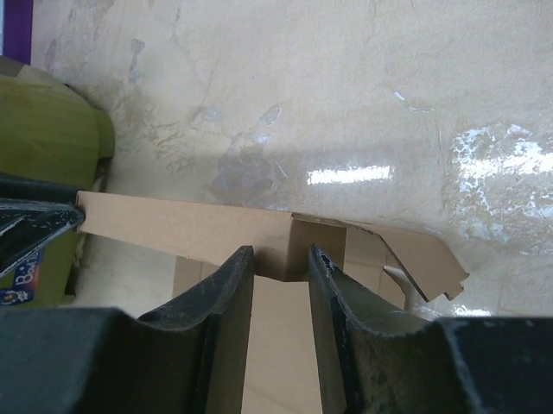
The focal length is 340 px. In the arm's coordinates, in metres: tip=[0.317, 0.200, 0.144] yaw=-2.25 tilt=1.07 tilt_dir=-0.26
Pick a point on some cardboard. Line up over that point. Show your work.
Cardboard: pixel (191, 230)
Spot straight below the gripper: (280, 253)
Error right in the picture ≈ -0.054 m
Error up in the picture ≈ 0.010 m
Picture right, in the arm's axes = (cos(yaw), sin(yaw)) = (cos(-2.25), sin(-2.25)) = (-0.628, -0.778)
Picture up, in the arm's axes = (-sin(yaw), cos(yaw)) = (0.778, -0.628)
Move = error right * picture right + error up * picture up = -0.054 * (-0.628, -0.778) + 0.010 * (0.778, -0.628) = (0.042, 0.036) m
Target = tip + move = (0.317, 0.200) + (0.042, 0.036) = (0.359, 0.236) m
Distance to move = sqrt(0.042^2 + 0.036^2) = 0.055 m
Lined up to begin with (within 0.02 m)? 0.055 >= 0.02, so no
